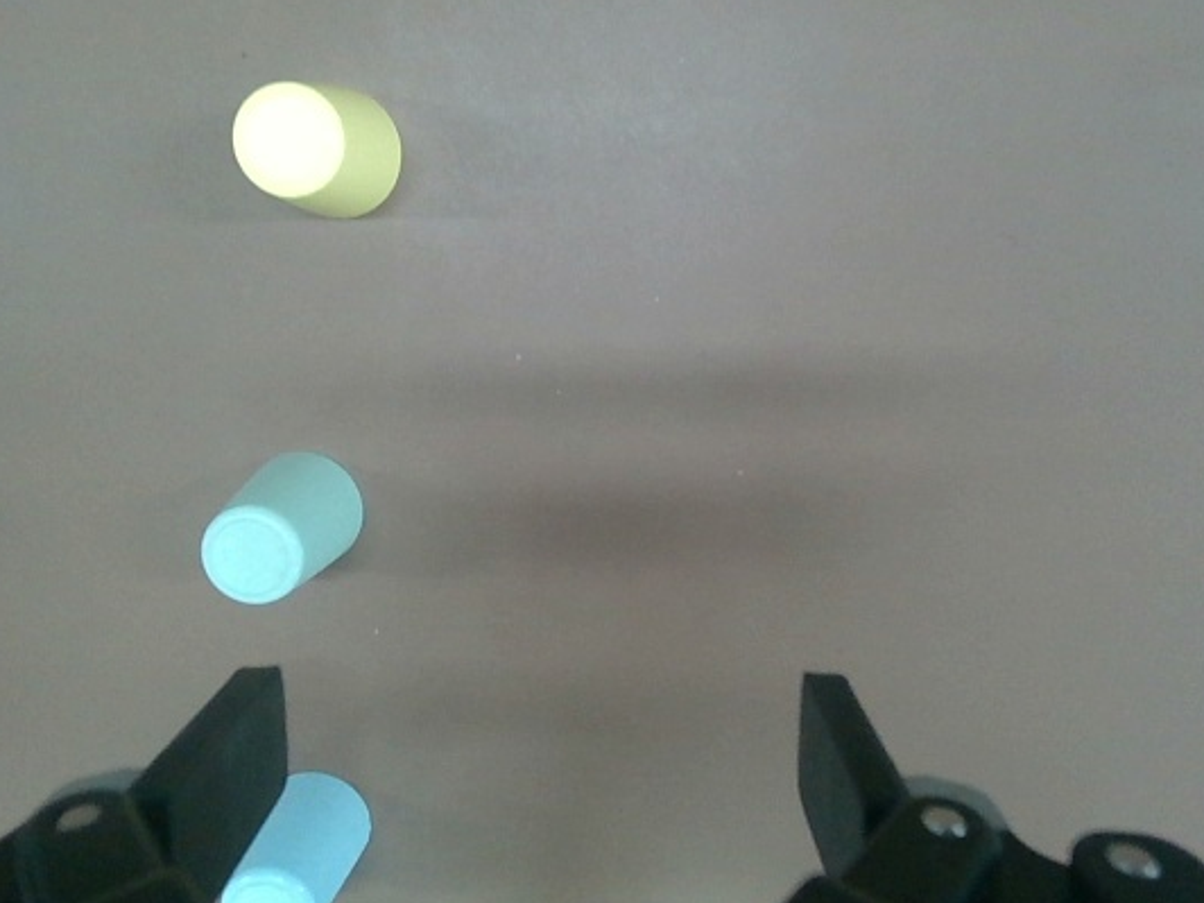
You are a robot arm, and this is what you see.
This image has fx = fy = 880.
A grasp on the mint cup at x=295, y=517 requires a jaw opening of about 6 cm.
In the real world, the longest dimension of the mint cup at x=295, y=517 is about 10 cm.
